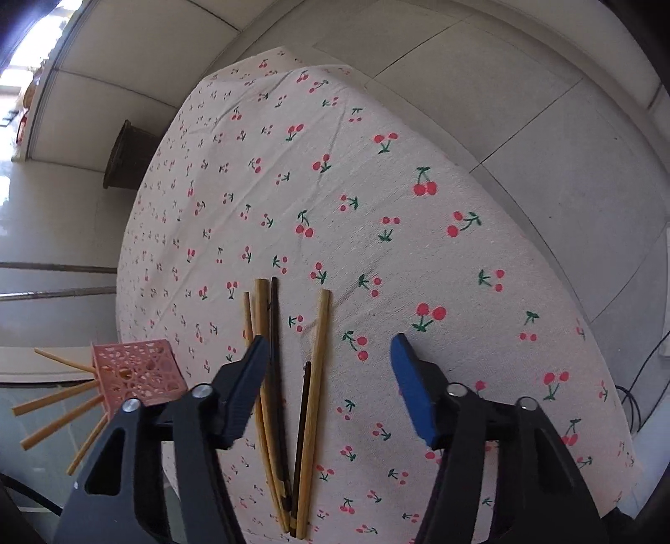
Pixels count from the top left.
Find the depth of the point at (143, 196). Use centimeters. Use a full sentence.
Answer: Seen from the camera, the point at (143, 196) lies at a depth of 33.1cm.
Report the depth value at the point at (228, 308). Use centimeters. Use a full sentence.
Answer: The point at (228, 308) appears at a camera distance of 19.3cm.
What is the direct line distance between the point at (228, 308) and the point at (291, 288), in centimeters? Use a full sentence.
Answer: Measured point to point, the point at (228, 308) and the point at (291, 288) are 6.8cm apart.
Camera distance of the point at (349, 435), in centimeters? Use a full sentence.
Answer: Relative to the camera, the point at (349, 435) sits at a depth of 13.4cm.
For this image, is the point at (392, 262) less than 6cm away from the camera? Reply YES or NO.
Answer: NO.
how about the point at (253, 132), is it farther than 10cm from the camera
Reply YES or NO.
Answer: YES.
